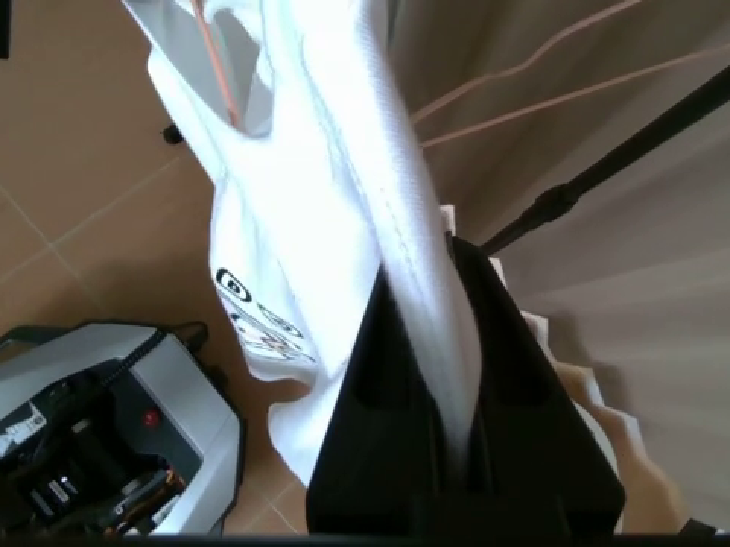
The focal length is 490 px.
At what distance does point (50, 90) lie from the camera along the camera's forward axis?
4.256 feet

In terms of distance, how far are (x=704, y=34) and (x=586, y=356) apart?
876mm

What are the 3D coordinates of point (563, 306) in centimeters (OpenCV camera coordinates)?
(48.1, 7.8, 115.6)

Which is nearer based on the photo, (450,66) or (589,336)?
(450,66)

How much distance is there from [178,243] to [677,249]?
1.128 meters

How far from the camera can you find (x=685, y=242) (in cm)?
72.6

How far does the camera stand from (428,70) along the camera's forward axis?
0.962 meters

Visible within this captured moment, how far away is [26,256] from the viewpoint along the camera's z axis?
1.248 m

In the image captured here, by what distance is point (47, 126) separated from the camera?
129.0 cm

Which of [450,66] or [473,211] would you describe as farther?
[473,211]

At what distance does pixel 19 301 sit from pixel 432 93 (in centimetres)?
109.5

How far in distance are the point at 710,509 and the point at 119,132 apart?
177.2cm

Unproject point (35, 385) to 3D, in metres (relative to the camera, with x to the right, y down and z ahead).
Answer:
(-0.649, 0.221, 1.002)

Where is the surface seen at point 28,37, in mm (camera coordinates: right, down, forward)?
(-863, -608, 1302)

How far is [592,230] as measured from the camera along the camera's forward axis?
898 millimetres

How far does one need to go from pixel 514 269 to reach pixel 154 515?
0.979 metres

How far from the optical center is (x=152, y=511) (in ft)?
3.293

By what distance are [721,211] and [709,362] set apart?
35.0 centimetres

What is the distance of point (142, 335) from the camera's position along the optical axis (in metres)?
1.113

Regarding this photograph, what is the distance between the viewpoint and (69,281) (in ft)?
4.121
